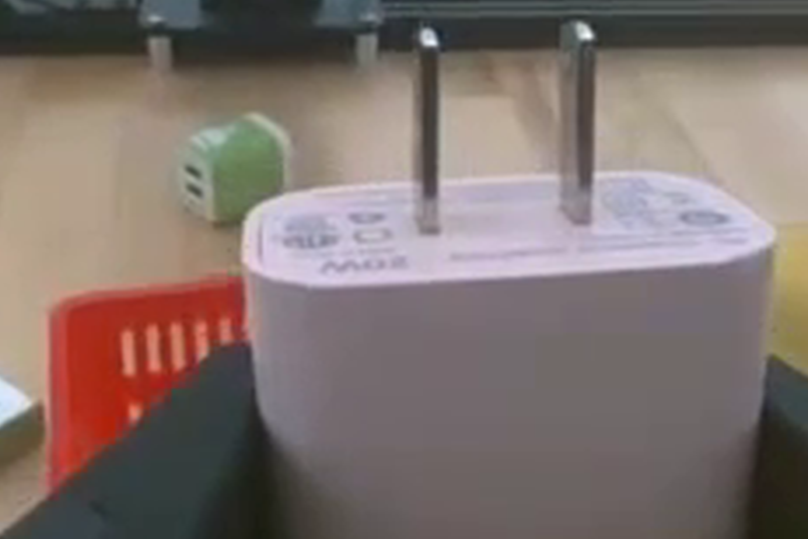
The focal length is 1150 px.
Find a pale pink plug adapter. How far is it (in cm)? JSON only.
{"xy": [505, 320], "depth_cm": 8.5}
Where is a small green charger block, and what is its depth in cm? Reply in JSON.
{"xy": [232, 176], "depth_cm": 45.5}
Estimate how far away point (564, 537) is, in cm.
9.0
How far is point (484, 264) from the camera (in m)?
0.085
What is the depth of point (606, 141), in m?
0.547
